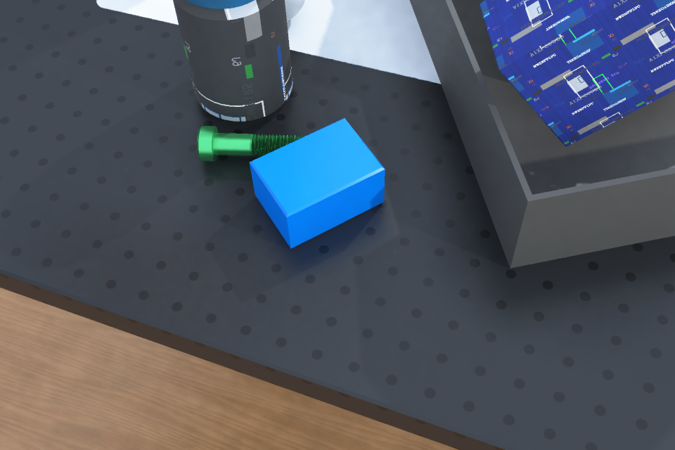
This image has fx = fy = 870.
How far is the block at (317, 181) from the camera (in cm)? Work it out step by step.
True span ~ 8.1 cm
Endpoints: (264, 208), (372, 154)
Apparent span = sqrt((372 - 264)**2 + (208 - 154)**2) = 121 px
Distance from the camera = focal length * true span / apparent span = 870 * 8.1 / 121 = 58.2 cm
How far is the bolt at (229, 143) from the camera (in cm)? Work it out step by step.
True span ~ 5.8 cm
Endpoints: (196, 142), (281, 147)
Apparent span = sqrt((281 - 196)**2 + (147 - 142)**2) = 85 px
Distance from the camera = focal length * true span / apparent span = 870 * 5.8 / 85 = 59.4 cm
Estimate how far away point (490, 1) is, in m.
0.536
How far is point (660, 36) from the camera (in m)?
0.494
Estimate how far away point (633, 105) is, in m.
0.535
